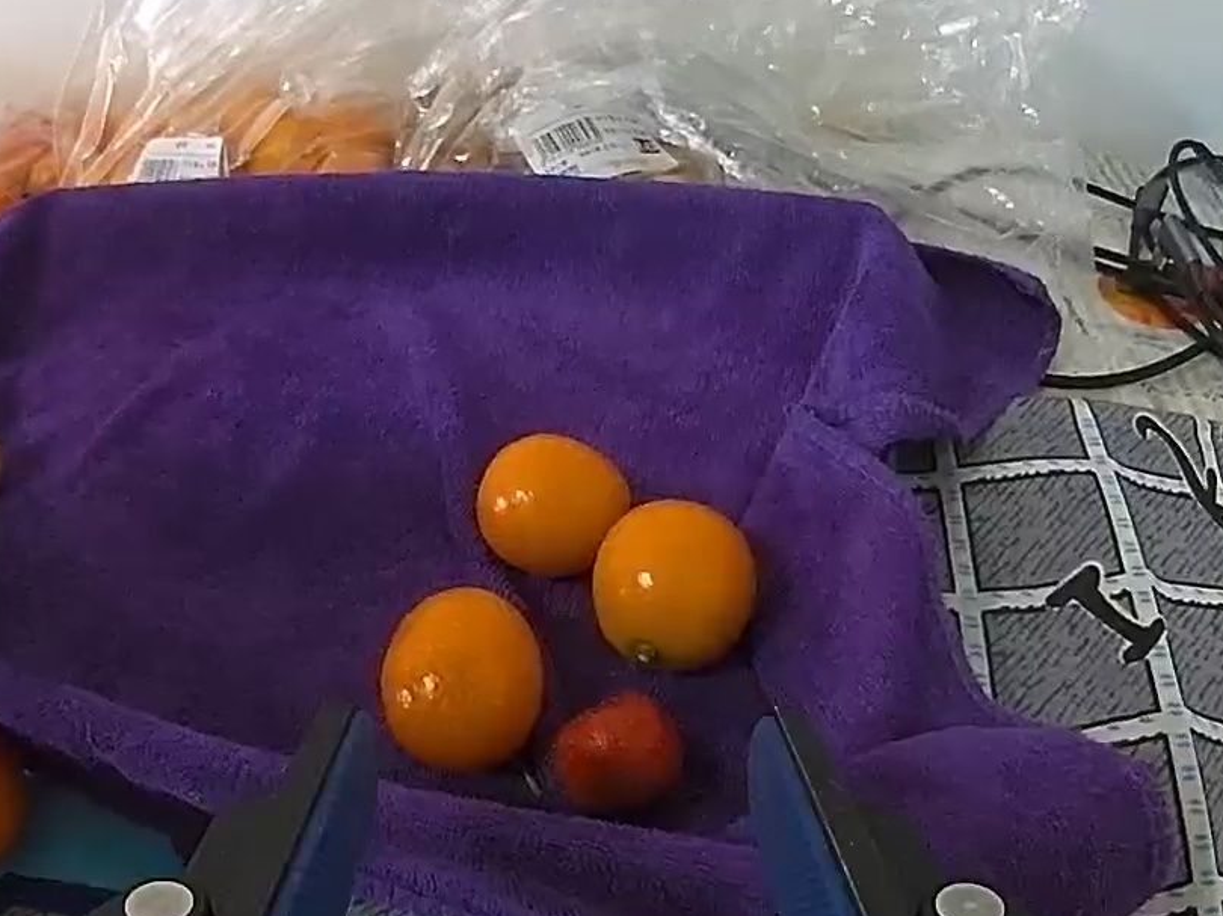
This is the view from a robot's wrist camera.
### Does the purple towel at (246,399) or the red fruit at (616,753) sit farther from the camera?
purple towel

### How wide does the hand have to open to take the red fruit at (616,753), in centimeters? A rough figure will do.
2

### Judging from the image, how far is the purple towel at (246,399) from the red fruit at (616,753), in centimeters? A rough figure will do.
17

